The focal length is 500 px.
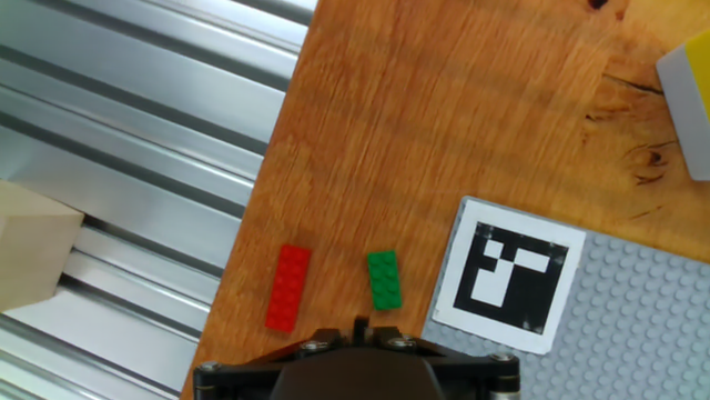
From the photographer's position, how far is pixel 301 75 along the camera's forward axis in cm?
29.4

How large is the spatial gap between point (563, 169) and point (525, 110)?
1.51 inches

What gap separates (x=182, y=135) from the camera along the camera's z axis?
0.999 ft

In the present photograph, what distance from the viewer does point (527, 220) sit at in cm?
27.6

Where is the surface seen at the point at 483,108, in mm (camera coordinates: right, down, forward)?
(69, -55, 281)

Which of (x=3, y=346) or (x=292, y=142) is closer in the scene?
(x=292, y=142)

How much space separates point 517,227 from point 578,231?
3.2cm

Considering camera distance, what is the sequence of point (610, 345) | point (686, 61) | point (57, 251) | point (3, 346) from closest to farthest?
point (686, 61) < point (610, 345) < point (57, 251) < point (3, 346)

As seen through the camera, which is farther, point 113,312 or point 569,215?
point 113,312

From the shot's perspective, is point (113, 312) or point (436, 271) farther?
point (113, 312)

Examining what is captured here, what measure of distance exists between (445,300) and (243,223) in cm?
12.7

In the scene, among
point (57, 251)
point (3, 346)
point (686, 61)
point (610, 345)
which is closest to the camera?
point (686, 61)

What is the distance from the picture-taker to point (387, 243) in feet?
0.95

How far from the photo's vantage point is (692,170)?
10.37 inches

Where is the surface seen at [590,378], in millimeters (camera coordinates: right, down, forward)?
(126, 93, 274)

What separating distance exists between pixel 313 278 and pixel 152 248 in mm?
102

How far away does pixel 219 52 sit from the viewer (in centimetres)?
30.1

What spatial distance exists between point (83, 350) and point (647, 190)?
34.5 centimetres

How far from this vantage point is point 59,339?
0.32m

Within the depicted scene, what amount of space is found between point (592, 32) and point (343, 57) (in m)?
0.14

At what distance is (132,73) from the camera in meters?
0.31

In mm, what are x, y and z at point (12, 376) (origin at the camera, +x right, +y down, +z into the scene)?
(-224, 109, 322)

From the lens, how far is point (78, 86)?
1.024 feet
